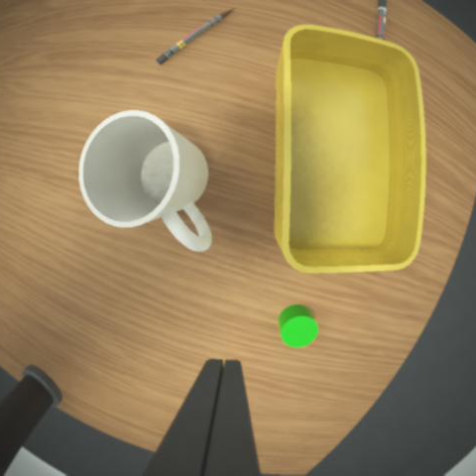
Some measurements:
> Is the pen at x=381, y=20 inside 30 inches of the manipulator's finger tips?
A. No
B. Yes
B.
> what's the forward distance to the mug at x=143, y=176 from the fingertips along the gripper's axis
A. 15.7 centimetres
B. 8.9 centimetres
A.
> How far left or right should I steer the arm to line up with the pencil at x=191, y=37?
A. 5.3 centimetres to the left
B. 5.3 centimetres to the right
A.
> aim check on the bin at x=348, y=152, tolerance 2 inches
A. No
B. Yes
A.
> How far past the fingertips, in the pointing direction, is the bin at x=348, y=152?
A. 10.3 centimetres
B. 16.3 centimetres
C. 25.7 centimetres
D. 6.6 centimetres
B.
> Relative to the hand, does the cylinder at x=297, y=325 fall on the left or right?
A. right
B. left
A.
